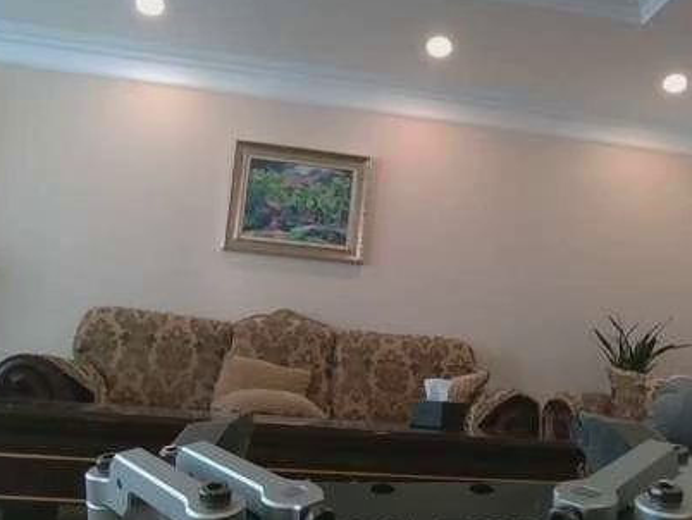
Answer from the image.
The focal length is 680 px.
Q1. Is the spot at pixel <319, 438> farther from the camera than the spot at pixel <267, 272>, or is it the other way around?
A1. the spot at pixel <267, 272>

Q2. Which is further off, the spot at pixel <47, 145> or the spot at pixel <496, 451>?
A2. the spot at pixel <47, 145>

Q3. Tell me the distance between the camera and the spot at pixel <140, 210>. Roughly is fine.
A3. 3.9 metres

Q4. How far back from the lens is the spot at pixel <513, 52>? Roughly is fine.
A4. 3.7 metres

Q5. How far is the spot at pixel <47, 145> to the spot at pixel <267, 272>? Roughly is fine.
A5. 1.4 metres

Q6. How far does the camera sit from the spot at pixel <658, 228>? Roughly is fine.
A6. 4.2 metres

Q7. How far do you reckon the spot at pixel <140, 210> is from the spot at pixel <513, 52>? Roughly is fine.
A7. 2.3 metres

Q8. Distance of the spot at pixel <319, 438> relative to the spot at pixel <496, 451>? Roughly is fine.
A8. 0.4 metres

